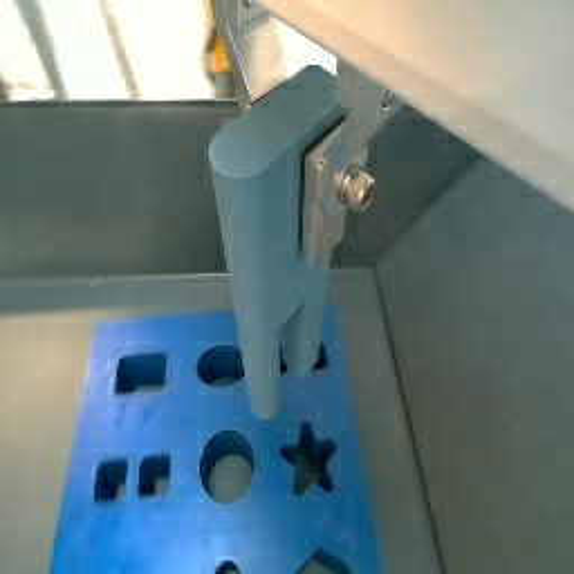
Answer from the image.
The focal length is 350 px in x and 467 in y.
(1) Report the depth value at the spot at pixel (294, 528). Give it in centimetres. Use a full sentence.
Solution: Looking through the camera, the spot at pixel (294, 528) is about 25.6 centimetres away.
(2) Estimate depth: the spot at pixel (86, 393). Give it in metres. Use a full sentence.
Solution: The spot at pixel (86, 393) is at a depth of 0.294 metres.
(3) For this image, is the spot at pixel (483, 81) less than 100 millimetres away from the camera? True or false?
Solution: True.
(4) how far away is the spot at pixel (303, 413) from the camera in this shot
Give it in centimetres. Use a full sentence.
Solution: In camera coordinates, the spot at pixel (303, 413) has a depth of 29.6 centimetres.
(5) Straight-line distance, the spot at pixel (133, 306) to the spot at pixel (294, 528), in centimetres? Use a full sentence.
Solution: The distance from the spot at pixel (133, 306) to the spot at pixel (294, 528) is 25.3 centimetres.
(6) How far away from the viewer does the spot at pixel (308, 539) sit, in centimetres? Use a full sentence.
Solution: From the viewpoint of this photo, the spot at pixel (308, 539) is 25.3 centimetres away.
